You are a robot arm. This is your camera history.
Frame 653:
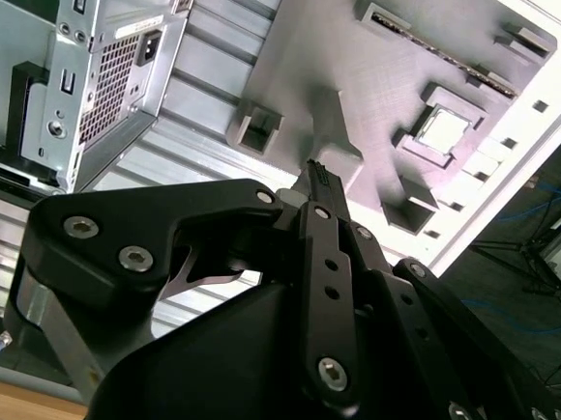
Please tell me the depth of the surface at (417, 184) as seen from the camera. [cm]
37.7
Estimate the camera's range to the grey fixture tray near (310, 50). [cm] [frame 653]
32.1
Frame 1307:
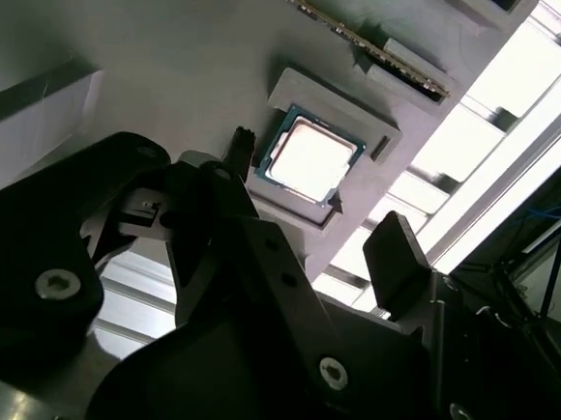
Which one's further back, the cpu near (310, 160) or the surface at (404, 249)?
cpu near (310, 160)
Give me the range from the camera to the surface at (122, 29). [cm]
15.6
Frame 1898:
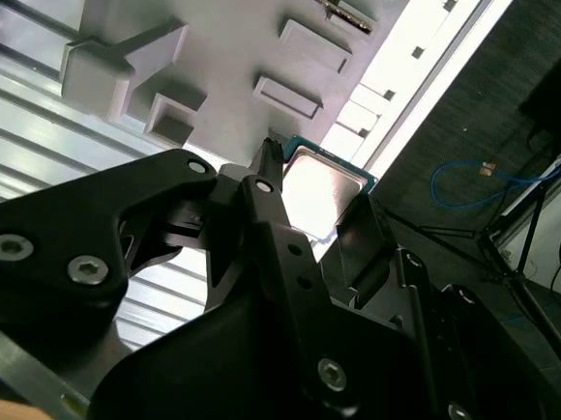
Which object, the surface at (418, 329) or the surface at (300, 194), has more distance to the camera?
surface at (300, 194)
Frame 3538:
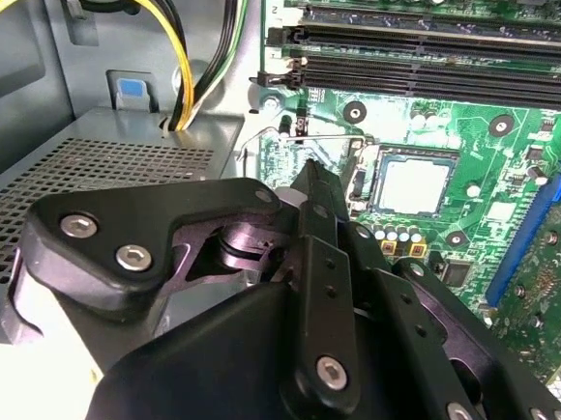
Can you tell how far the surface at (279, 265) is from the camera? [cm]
11.8
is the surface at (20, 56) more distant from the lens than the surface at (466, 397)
yes
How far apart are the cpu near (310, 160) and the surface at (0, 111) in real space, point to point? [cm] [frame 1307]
11.2
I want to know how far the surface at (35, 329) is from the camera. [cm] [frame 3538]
7.8
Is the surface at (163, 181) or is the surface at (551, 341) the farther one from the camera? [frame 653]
surface at (551, 341)
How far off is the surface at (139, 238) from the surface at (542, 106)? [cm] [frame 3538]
19.3
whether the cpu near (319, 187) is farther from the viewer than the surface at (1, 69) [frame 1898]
no
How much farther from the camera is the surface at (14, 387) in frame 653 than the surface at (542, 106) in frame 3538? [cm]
72.9
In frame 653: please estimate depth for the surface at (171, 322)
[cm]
51.1
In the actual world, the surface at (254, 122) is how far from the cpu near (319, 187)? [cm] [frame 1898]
20.7
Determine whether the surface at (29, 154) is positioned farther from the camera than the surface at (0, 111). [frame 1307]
yes
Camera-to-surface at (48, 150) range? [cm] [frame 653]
19.9
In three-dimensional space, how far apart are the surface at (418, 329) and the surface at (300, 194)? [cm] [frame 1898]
7.6
